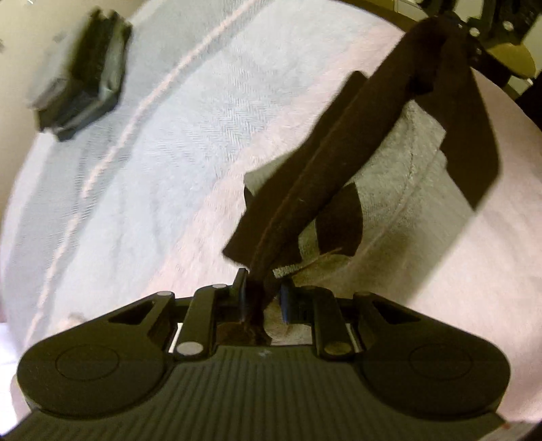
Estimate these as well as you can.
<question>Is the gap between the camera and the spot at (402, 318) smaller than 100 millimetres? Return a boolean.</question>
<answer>true</answer>
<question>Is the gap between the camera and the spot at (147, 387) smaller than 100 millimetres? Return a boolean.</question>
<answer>true</answer>
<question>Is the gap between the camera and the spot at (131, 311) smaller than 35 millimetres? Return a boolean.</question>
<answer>false</answer>
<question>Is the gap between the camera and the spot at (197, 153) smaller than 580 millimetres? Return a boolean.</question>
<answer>true</answer>
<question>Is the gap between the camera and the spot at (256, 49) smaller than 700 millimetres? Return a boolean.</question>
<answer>true</answer>
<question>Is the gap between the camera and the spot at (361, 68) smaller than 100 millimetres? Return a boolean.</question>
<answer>false</answer>
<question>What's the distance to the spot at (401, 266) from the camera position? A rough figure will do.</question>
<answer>230 millimetres</answer>
